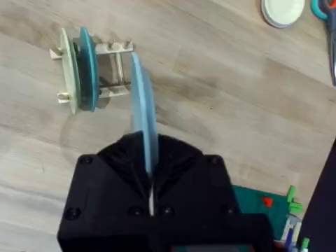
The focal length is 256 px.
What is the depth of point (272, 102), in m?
0.485
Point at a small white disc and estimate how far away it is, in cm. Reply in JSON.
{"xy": [283, 10], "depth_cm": 45.0}
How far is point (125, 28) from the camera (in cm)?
41.6
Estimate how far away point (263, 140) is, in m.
0.491
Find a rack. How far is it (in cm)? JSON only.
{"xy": [105, 68], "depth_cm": 41.7}
